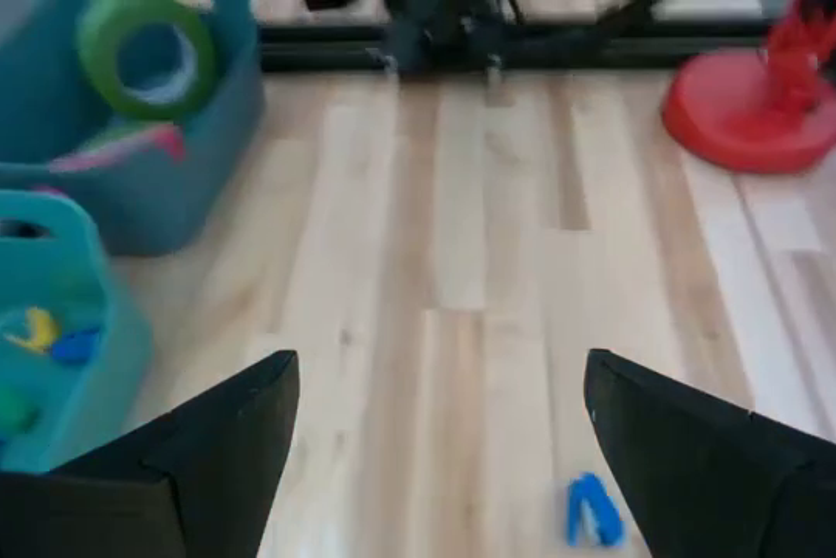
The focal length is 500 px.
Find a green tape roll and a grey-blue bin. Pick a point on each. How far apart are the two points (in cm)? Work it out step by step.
Green tape roll: at (112, 31), depth ≈ 43.4 cm
Grey-blue bin: at (27, 109), depth ≈ 43.1 cm
Gap across the image ≈ 10.0 cm
Depth gap = 43.4 - 43.1 = 0.3 cm
Distance = √(gap across the image² + depth gap²) = √(10.0² + 0.3²) = 10.0 cm
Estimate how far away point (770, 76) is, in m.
0.431
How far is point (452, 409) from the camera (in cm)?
33.9
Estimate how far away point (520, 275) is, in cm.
39.3
